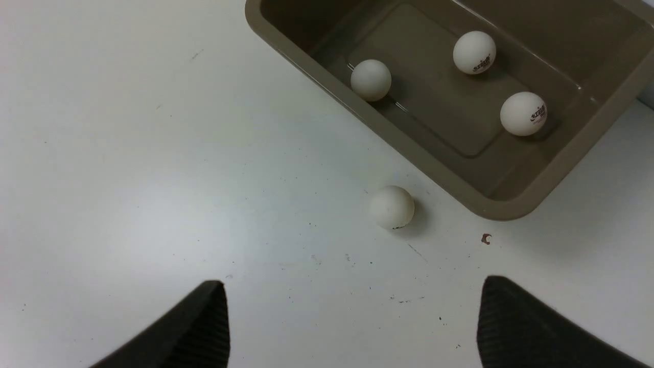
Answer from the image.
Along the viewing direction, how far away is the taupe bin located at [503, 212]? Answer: 34.1 centimetres.
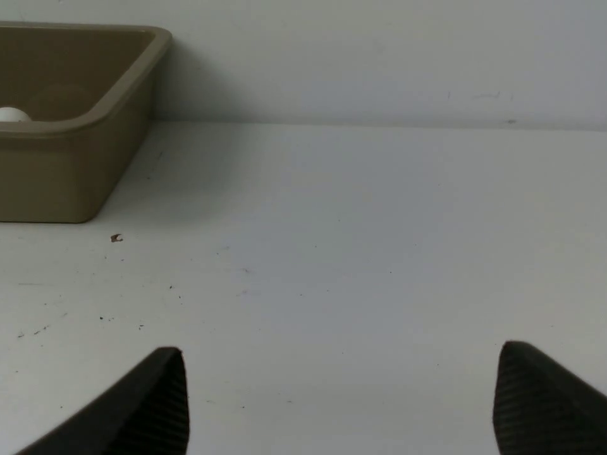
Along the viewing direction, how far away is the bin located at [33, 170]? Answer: 39.4 centimetres.
